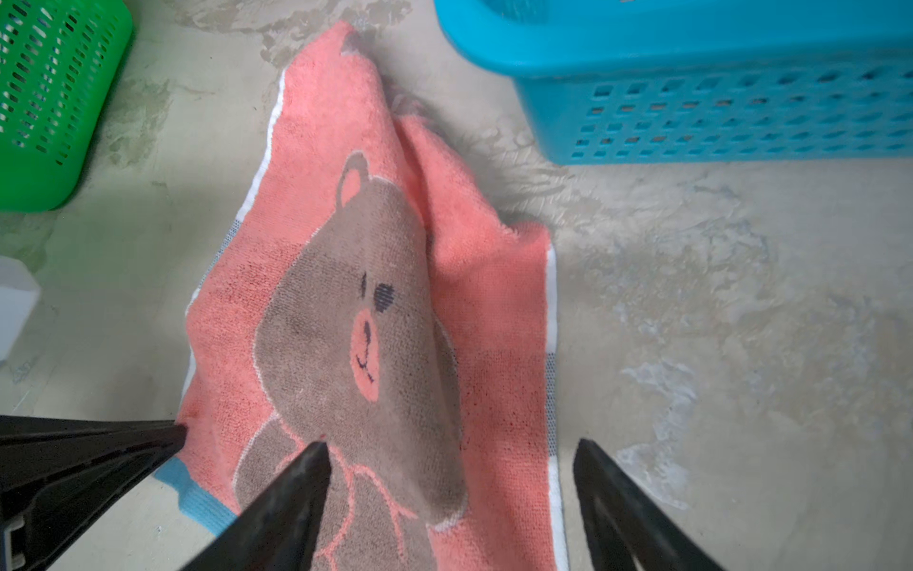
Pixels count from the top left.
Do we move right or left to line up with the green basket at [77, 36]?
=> Left
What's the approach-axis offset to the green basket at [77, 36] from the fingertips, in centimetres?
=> Roughly 24.9 cm
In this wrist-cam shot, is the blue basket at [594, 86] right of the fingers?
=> Yep
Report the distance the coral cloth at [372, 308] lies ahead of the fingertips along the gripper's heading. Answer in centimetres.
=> Roughly 7.1 cm
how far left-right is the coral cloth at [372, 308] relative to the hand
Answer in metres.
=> 0.036 m left
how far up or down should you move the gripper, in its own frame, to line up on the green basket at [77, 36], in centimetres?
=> 13.5 cm up
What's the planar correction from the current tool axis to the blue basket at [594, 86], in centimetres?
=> 5.0 cm right, 9.4 cm up
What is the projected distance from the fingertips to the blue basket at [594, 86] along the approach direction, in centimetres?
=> Roughly 6.1 cm
